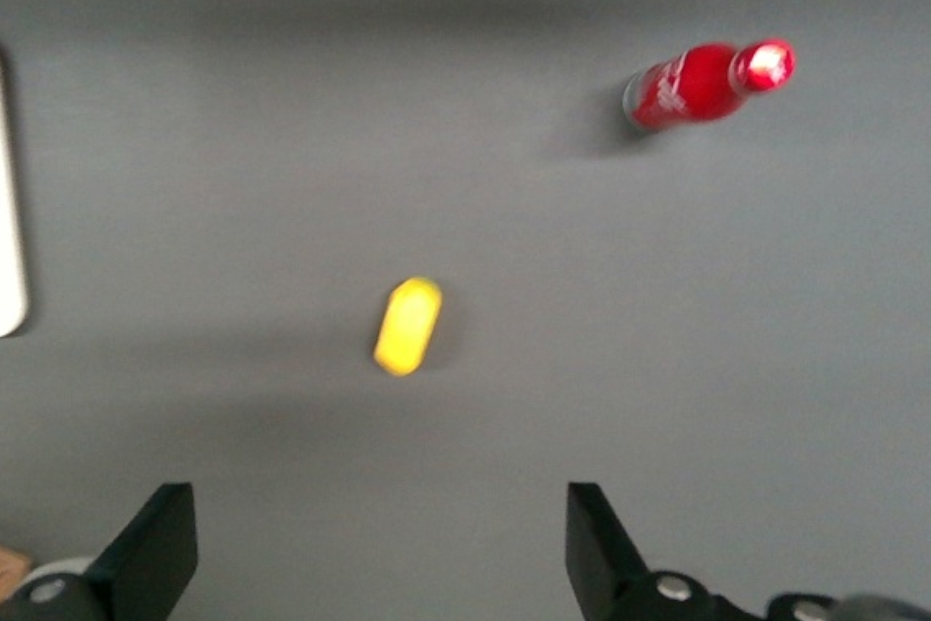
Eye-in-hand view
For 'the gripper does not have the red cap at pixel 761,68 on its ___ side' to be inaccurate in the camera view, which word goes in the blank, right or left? Right.
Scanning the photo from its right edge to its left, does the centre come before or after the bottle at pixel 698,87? After.
